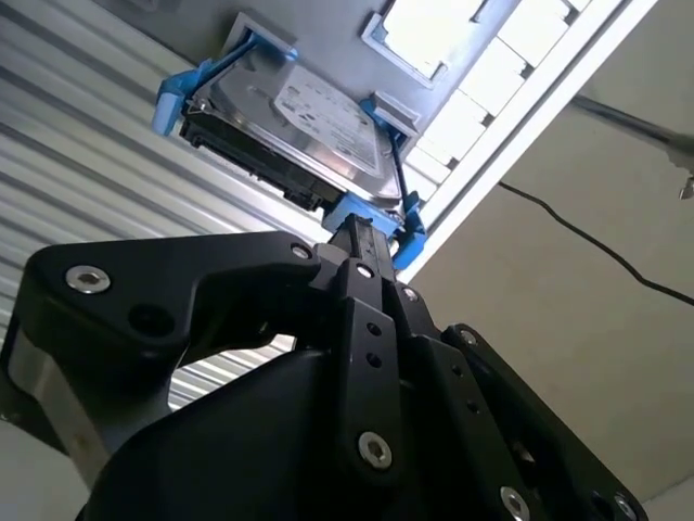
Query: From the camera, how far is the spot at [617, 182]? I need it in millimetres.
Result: Somewhere near 1208 mm.
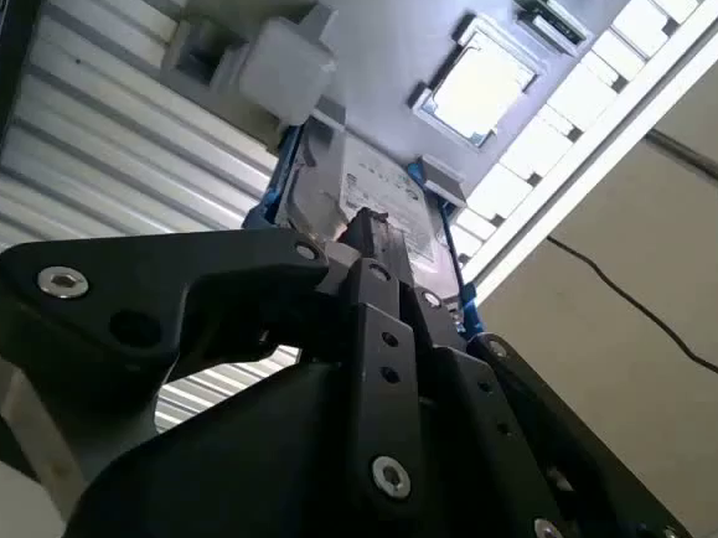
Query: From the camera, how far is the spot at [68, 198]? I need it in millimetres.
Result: Somewhere near 354 mm.
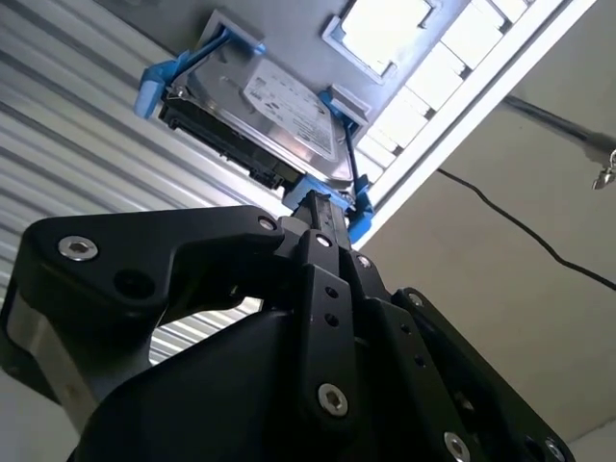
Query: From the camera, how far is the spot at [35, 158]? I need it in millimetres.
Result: Somewhere near 330 mm.
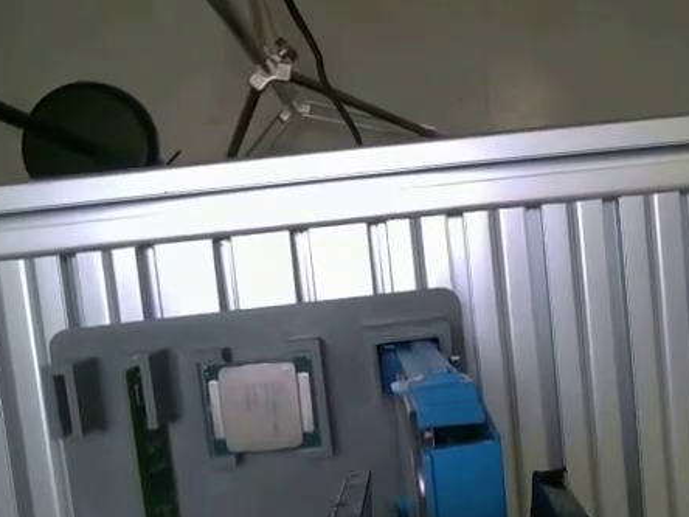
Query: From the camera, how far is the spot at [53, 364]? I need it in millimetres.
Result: Somewhere near 316 mm.
